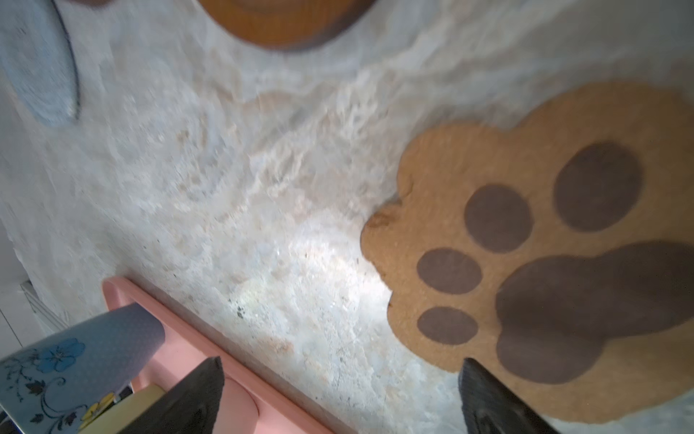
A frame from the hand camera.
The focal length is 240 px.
(1) From this vantage point, how far off is the point at [365, 336]?
Options: 22.9 cm | 14.4 cm | 36.4 cm | 9.0 cm
Solution: 14.4 cm
(2) how much behind the point at [608, 331] is the point at [266, 383]
Options: 2.4 cm | 12.5 cm | 7.3 cm | 4.2 cm
Solution: 12.5 cm
(3) For this image, determine the depth of the point at [598, 398].
Options: 9.5 cm | 1.4 cm | 2.7 cm | 5.1 cm
Solution: 9.5 cm
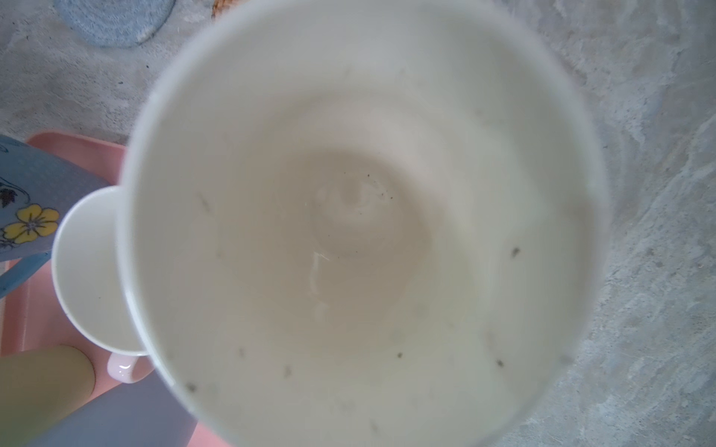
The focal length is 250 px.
(4) From this vantage point, how far off is the point at [343, 419]?
Options: 6.0 cm | 3.4 cm
Solution: 6.0 cm
(5) how much behind the point at [112, 392] is the point at [128, 37]
Options: 11.2 cm | 1.4 cm | 5.7 cm | 2.8 cm
Solution: 2.8 cm
(6) For this image, determine the depth of the point at [114, 344].
Options: 6.2 cm | 13.4 cm | 28.8 cm | 62.0 cm
Solution: 13.4 cm
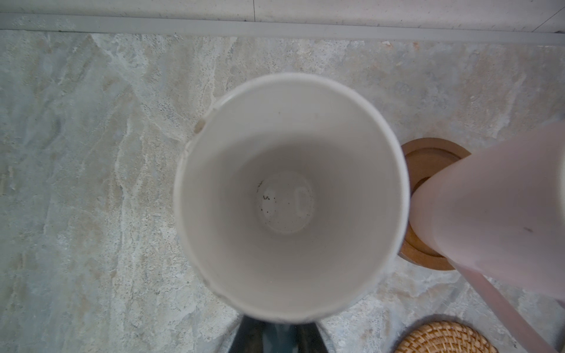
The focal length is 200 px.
(7) From this vantage point, how far off is the point at [40, 281]?
Options: 17.4 cm | 31.6 cm
Solution: 17.4 cm
(8) For this image, determine the depth of the point at [419, 119].
Options: 28.7 cm | 19.9 cm
Solution: 19.9 cm
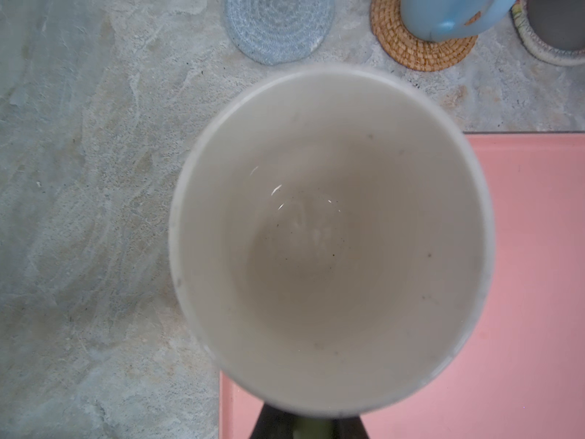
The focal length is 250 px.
(9) From this vantage point, how far off is the point at [135, 255]?
Options: 22.2 cm | 90.1 cm | 44.8 cm
Solution: 22.2 cm
(10) For this image, determine the depth of the point at [161, 420].
Options: 20.2 cm | 12.2 cm | 33.7 cm | 56.0 cm
Solution: 20.2 cm
